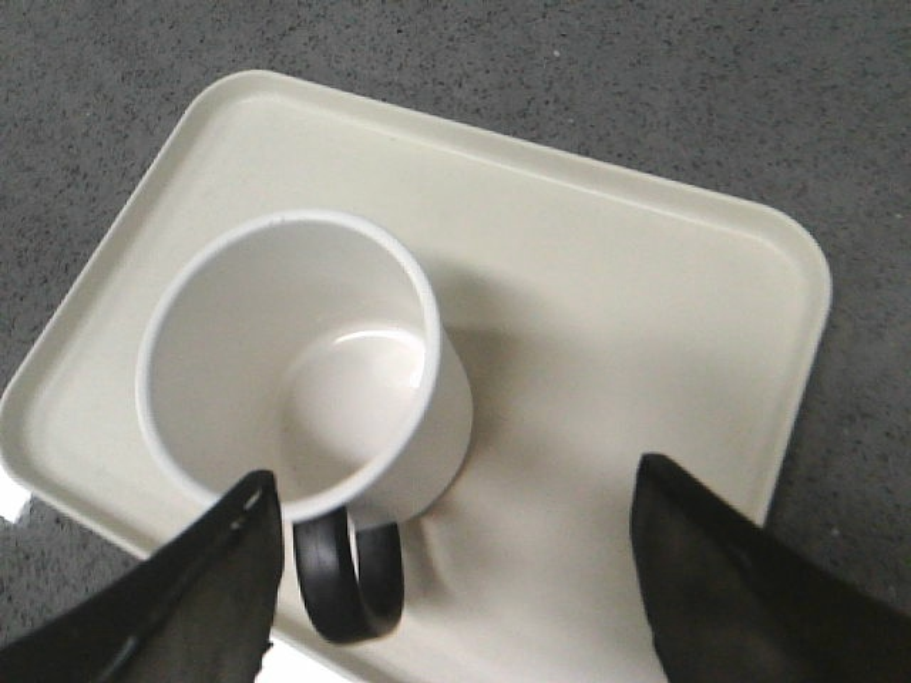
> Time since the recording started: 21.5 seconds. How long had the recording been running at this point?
It had been running for 21.5 seconds.
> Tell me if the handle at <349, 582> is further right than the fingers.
no
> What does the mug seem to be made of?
It looks like it is made of smooth glazed ceramic.
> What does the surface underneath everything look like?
It is a dark grey surface with fine speckles.
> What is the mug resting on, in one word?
Tray
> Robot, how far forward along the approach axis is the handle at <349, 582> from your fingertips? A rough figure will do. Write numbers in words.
fifty-six millimetres
